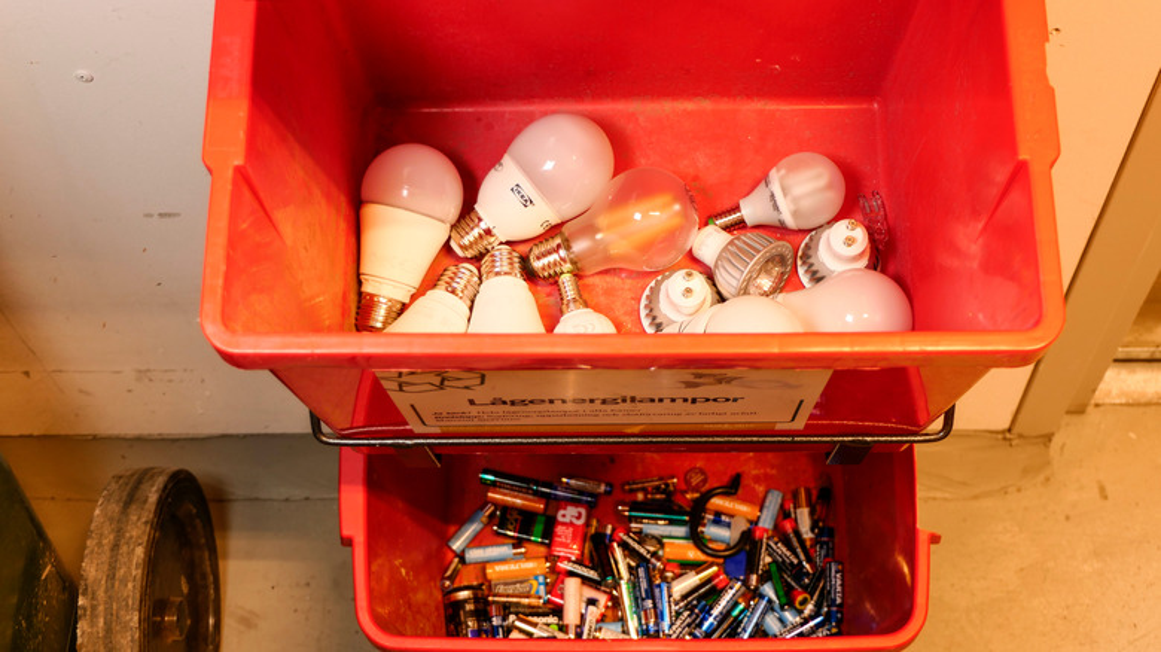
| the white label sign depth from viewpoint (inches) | 26 |
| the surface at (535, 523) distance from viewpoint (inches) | 39 |
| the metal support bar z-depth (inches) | 28 |
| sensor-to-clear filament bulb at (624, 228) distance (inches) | 30 |
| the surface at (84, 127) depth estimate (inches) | 32 |
